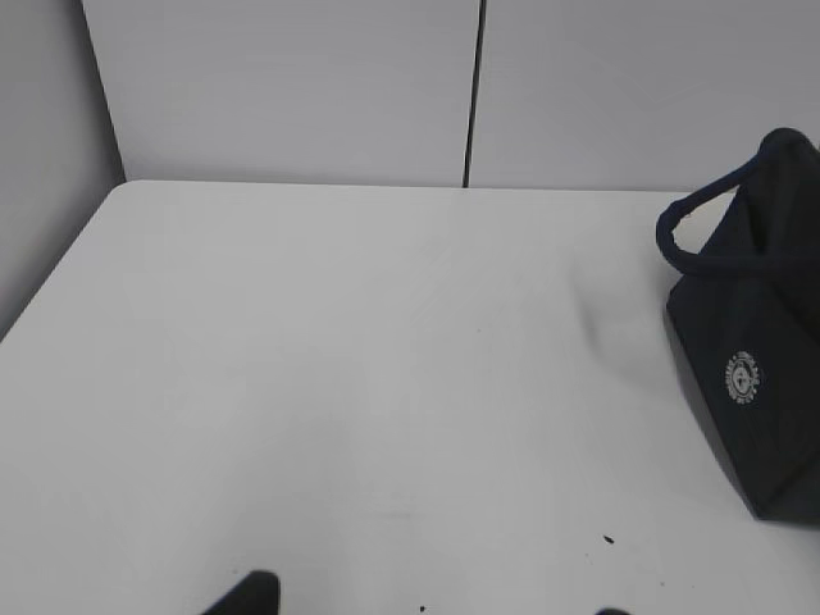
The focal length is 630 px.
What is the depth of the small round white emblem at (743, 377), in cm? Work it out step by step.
Real size ≈ 3.3 cm
Opposite edges: (743, 351), (743, 404)
Size in the image = 404 - 351 = 53 px
Depth = focal length × real size / size in the image = 630 × 3.3 / 53 = 39.2 cm
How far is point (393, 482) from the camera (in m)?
0.41
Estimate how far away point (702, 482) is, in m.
0.40
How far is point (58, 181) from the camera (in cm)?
63.0
